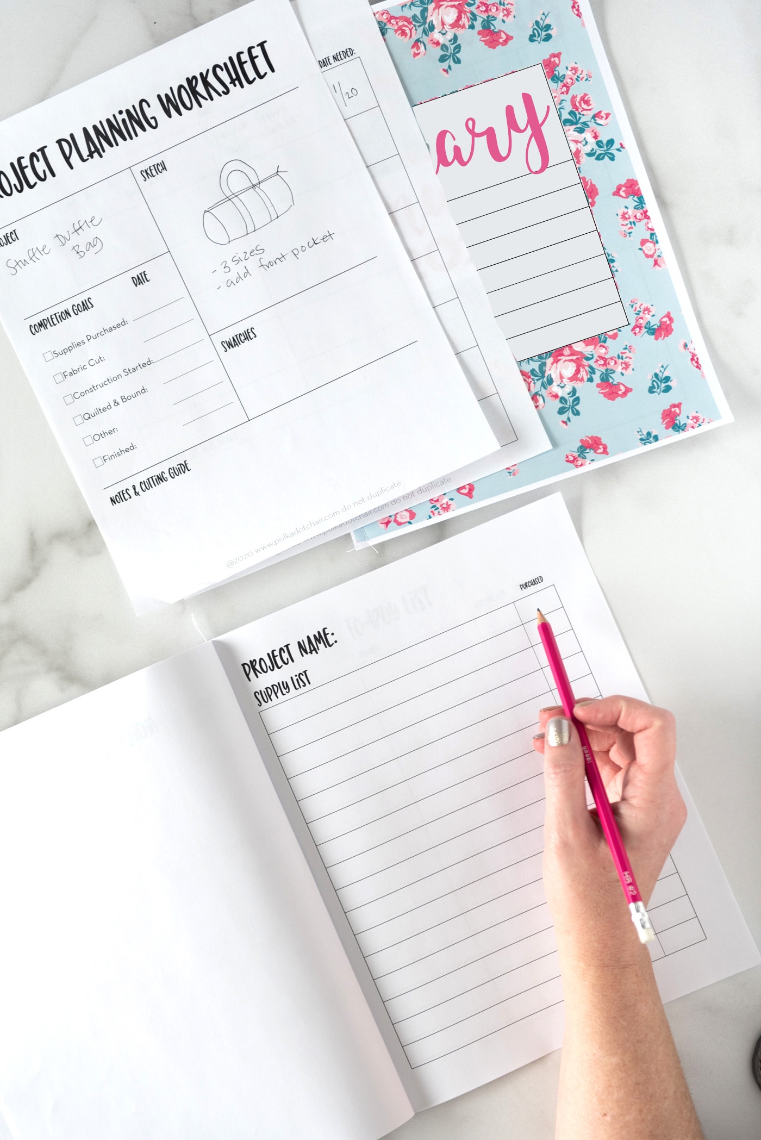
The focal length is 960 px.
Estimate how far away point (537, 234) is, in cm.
56.5
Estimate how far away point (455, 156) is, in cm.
56.2
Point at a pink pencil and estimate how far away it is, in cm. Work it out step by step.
Pixel: (596, 785)
Edges: (537, 610), (648, 941)
Apparent size = sqrt((648 - 537)^2 + (941 - 610)^2) = 349 px
Actual size ≈ 18.3 cm
Depth = focal length * actual size / apparent size = 960 * 18.3 / 349 = 50.3 cm
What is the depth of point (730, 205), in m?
0.58
